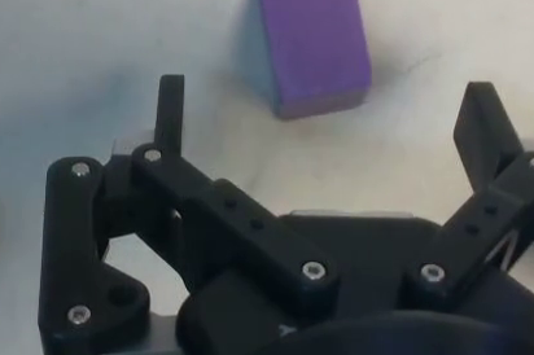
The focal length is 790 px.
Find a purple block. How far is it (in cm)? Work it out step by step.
Position in the image: (319, 56)
Endpoints: (268, 42), (363, 27)
Apparent span = sqrt((363 - 268)**2 + (42 - 27)**2) = 96 px
Physical span ~ 2.8 cm
Depth = focal length * physical span / apparent span = 790 * 2.8 / 96 = 23.0 cm
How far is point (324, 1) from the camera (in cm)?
23.5
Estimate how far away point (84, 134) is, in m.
0.285
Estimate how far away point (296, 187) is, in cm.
30.5
